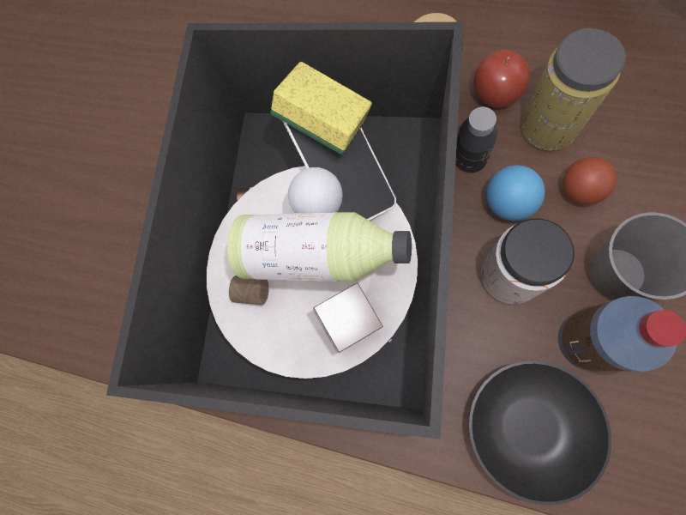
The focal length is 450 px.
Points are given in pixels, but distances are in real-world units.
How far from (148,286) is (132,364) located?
0.08 metres

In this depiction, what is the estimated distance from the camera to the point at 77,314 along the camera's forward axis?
0.62 m

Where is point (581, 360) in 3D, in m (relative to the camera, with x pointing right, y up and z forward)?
(0.258, -0.112, 0.489)

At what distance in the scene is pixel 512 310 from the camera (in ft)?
1.80

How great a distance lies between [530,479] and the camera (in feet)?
1.61

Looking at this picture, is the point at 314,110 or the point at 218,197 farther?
the point at 218,197

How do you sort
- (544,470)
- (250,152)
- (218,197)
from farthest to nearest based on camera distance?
(250,152)
(218,197)
(544,470)

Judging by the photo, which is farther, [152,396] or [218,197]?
[218,197]

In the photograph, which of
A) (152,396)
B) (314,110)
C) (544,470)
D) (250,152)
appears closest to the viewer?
(152,396)

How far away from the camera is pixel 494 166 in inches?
23.46

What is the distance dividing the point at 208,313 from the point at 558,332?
1.427ft

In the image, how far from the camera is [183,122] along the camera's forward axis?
1.627 feet

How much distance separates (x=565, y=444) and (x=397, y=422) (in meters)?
0.25

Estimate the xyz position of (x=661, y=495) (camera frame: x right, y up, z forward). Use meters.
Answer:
(0.340, -0.254, 0.483)

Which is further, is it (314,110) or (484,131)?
(484,131)

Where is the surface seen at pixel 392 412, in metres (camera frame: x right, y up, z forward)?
(0.050, -0.157, 0.459)

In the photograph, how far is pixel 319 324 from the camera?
52.0 centimetres

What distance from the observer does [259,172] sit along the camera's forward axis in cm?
63.6

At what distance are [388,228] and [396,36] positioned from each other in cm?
20.5

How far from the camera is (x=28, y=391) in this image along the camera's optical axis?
61.09 inches

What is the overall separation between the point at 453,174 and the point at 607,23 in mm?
413

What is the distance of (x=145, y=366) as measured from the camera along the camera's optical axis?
457mm

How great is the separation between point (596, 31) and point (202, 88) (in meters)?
0.43
